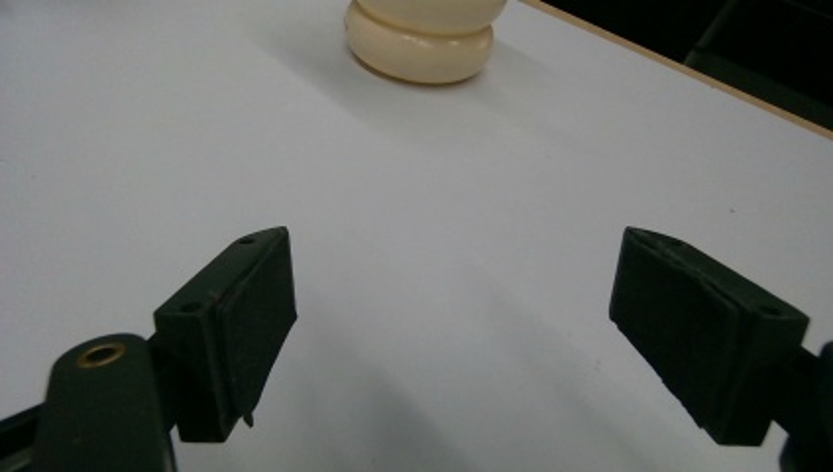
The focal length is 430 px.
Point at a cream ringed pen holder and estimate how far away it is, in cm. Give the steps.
Position in the image: (421, 40)
Opposite edges: (348, 42), (492, 42)
Size in pixels = 492 - 348 = 144 px
True size: about 9.3 cm
Depth = focal length * true size / size in pixels = 430 * 9.3 / 144 = 27.8 cm
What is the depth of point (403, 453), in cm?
12.6
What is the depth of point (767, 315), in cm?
6.6
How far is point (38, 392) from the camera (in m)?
0.123
